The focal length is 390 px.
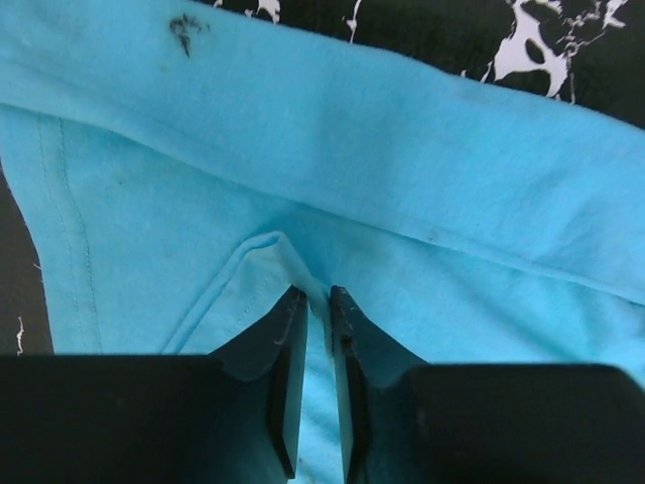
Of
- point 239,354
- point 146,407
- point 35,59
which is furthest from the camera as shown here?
point 35,59

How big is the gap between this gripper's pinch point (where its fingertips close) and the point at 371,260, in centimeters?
2.5

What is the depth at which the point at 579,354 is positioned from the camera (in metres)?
0.169

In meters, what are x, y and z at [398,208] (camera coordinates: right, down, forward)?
(0.028, -0.014, 0.145)

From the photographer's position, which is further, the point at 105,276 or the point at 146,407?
the point at 105,276

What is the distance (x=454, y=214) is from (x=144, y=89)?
11.7 centimetres

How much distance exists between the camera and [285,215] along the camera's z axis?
15.0 centimetres

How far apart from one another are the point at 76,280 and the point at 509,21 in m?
0.186

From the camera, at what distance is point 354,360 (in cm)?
8.0

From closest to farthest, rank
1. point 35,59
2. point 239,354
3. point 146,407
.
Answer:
point 146,407
point 239,354
point 35,59

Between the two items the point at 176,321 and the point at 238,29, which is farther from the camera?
the point at 176,321

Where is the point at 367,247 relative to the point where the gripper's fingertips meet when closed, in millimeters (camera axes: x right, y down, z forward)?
(19, -19, 4)

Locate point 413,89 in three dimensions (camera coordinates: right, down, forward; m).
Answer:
(0.031, -0.054, 0.135)

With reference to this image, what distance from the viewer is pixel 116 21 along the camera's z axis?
12.5 centimetres

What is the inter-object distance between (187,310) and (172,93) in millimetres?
83

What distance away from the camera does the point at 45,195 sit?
140 millimetres

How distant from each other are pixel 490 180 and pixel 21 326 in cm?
19.6

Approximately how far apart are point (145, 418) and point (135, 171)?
5.02 inches

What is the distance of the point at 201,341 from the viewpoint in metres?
0.163

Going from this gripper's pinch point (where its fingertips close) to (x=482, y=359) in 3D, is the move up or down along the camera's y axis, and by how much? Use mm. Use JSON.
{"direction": "down", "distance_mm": 30}

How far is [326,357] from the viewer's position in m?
0.168

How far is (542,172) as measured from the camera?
0.145m

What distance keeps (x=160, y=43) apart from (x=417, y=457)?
5.46 inches

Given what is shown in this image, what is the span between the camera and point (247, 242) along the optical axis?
0.496ft

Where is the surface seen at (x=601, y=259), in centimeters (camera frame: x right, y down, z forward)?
(10.9, 0.5, 15.3)

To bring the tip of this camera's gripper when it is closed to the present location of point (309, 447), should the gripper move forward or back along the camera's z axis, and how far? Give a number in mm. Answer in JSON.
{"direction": "forward", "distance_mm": 33}

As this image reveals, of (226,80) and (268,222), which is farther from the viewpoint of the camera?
(268,222)
